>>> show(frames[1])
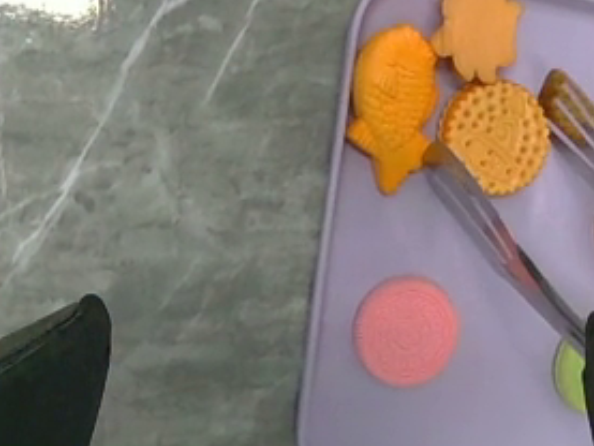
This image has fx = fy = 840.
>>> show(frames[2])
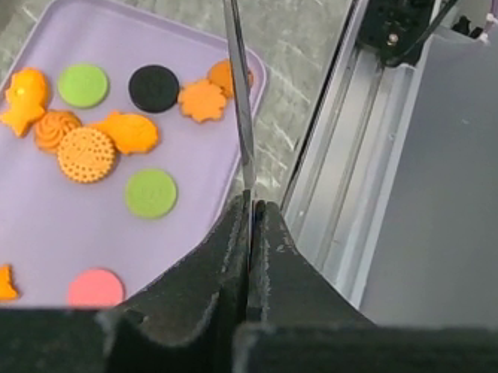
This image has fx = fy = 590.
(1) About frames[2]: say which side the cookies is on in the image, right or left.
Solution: left
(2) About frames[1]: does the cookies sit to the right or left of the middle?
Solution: right
